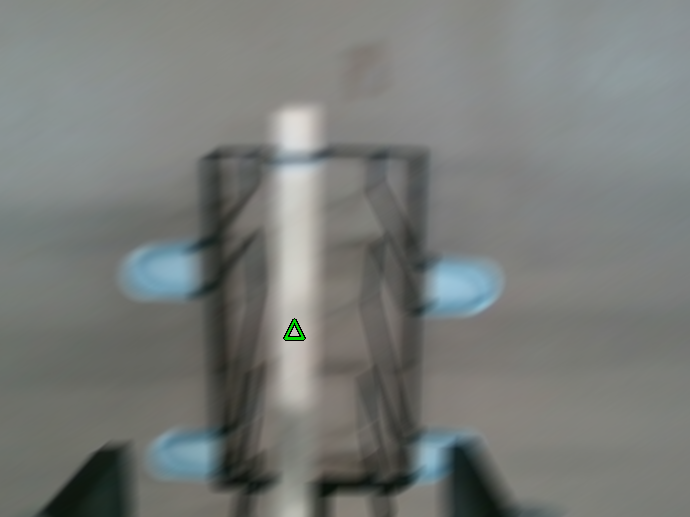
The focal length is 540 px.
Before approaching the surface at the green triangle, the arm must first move 0.00 m to the right and 0.04 m up.
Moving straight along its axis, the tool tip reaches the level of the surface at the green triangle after 0.01 m.
